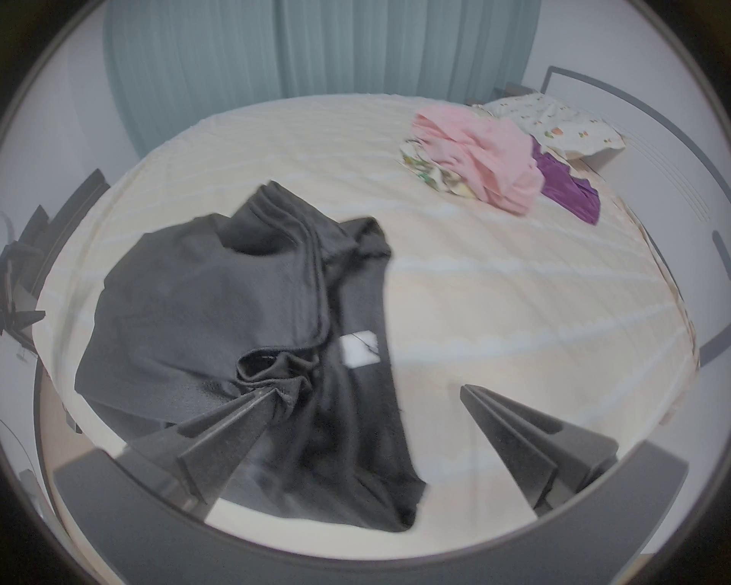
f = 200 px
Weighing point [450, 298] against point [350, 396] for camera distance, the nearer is point [350, 396].
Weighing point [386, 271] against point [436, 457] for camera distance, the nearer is point [436, 457].
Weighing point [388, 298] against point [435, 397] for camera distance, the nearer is point [435, 397].
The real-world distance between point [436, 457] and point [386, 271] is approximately 13.7 cm.
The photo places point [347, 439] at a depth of 8.9 cm.
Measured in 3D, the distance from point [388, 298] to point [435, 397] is 7.7 cm.
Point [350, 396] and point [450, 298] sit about 10.5 cm from each other.
